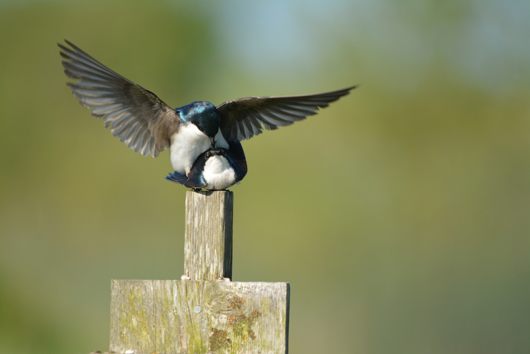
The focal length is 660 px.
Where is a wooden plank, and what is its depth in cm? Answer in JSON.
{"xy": [209, 235], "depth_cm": 67.7}
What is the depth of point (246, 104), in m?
0.77
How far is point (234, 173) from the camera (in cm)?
71.1
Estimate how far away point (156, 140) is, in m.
0.78
